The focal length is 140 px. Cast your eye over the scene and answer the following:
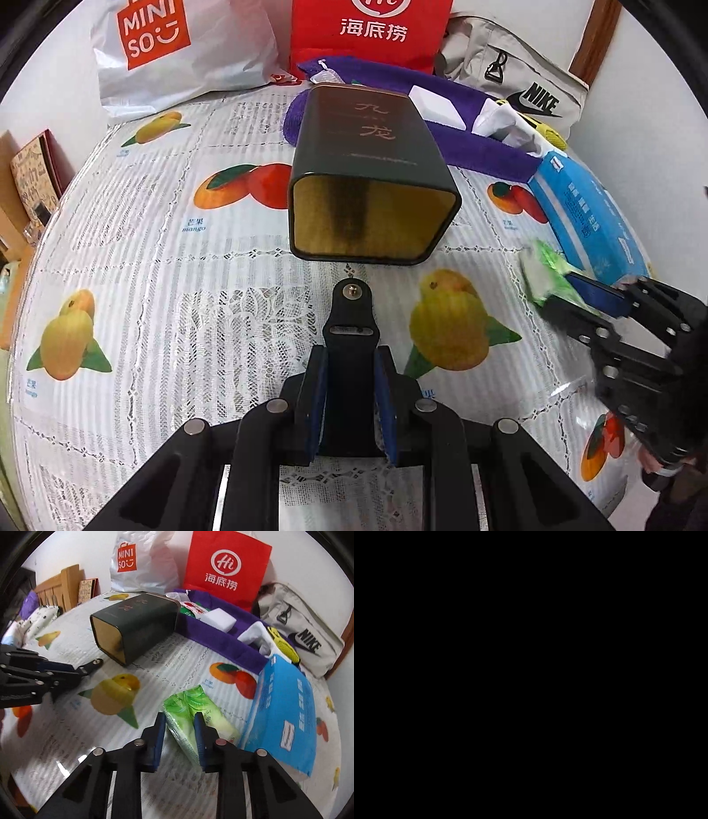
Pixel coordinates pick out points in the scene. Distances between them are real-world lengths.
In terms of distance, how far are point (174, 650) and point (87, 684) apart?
0.135 meters

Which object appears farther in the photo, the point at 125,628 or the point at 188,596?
the point at 188,596

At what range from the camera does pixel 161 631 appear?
0.636 ft

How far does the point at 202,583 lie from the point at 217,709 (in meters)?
0.380

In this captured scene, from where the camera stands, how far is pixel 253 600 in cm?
30.6

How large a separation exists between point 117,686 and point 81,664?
7.9cm

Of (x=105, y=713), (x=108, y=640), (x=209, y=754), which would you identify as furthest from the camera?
(x=108, y=640)

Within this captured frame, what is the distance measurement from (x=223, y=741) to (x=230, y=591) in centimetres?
39.8

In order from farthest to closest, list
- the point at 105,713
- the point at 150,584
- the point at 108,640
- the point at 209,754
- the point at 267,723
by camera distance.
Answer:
the point at 150,584 → the point at 108,640 → the point at 105,713 → the point at 267,723 → the point at 209,754

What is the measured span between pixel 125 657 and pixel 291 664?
230mm

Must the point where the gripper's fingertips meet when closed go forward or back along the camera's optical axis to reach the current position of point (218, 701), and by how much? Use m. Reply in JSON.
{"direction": "forward", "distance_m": 0.035}

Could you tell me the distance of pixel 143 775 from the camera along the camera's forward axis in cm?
9.8

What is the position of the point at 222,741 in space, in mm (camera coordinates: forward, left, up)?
(76, -26, -37)

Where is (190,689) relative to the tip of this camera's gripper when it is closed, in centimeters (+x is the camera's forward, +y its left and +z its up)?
(1.0, -0.9, 2.9)

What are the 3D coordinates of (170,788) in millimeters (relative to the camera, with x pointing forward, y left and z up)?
(94, 8, -96)

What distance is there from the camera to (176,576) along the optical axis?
1.101 ft

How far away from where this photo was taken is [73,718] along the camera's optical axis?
114 mm

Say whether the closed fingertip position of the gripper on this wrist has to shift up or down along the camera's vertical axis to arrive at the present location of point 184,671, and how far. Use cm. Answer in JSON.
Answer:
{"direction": "up", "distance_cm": 5.1}

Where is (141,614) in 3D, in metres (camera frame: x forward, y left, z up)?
(0.147, 0.047, 0.082)

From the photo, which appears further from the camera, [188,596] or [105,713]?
[188,596]

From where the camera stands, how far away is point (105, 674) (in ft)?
0.526

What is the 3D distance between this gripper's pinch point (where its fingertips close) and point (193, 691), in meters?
0.030

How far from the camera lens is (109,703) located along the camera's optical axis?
0.450ft

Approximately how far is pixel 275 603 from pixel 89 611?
513 millimetres

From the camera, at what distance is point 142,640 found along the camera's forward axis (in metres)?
0.167

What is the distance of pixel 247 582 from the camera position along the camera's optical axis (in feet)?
0.885

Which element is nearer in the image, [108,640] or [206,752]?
[206,752]
